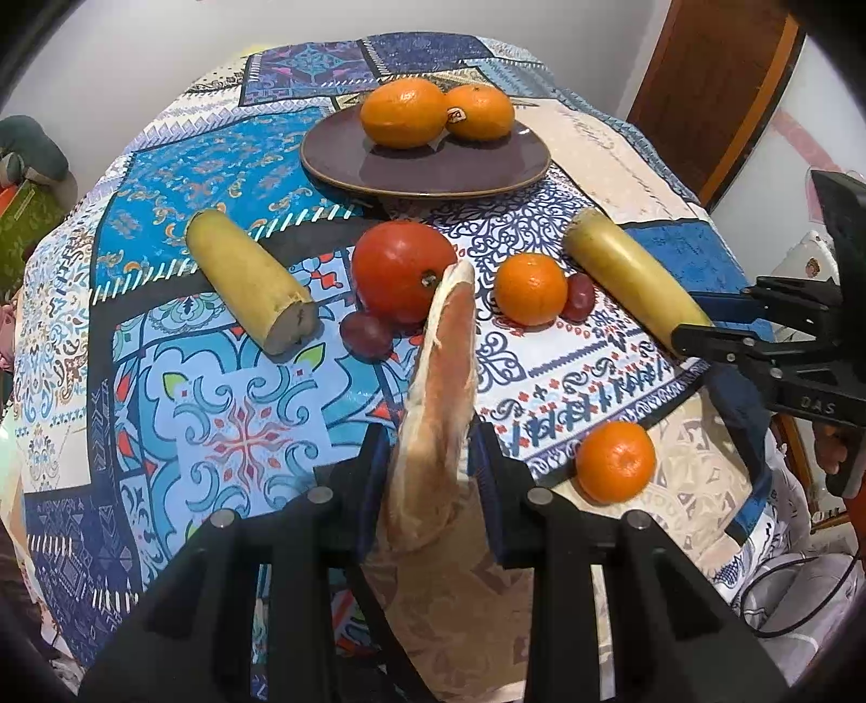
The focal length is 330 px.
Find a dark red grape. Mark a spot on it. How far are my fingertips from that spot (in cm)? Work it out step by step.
Where the fingertips would meet: at (433, 435), depth ~ 13.1 cm
Dark red grape: at (367, 336), depth ~ 14.2 cm
Ahead = object depth - fingertip depth = 14.2 - 13.1 = 1.1 cm
Right of the fingertips ~ -2.9 cm
Down from the fingertips ~ -4.0 cm
Straight-line distance = sqrt(ahead**2 + right**2 + down**2) = sqrt(1.1**2 + (-2.9)**2 + (-4.0)**2) = 5.1 cm
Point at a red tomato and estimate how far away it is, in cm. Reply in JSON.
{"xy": [401, 268], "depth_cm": 13.3}
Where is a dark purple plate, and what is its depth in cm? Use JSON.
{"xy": [401, 168], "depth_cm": 21.6}
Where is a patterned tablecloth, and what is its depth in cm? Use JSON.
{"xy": [238, 433], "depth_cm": 12.3}
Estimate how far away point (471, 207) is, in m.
0.204
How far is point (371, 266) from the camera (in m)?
0.135
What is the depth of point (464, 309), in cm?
12.9
